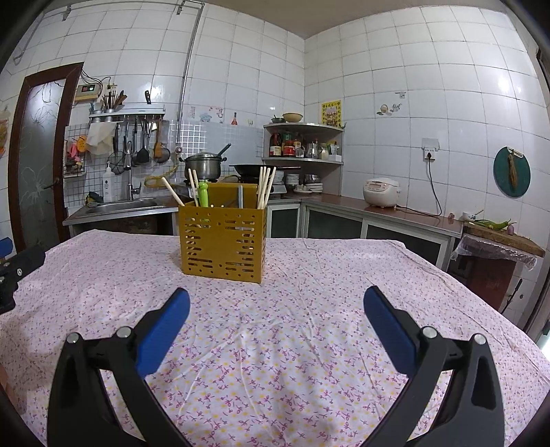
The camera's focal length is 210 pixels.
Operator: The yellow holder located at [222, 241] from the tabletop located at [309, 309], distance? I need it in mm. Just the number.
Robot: 180
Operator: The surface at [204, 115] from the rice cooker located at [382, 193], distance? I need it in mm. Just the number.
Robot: 1465
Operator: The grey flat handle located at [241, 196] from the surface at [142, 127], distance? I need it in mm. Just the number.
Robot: 1319
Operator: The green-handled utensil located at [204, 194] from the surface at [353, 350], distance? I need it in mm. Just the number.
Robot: 359
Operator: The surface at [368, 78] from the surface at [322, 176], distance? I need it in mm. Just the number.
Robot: 1100
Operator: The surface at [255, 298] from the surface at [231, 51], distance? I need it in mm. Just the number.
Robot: 2090
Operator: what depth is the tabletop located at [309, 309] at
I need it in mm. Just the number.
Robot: 290
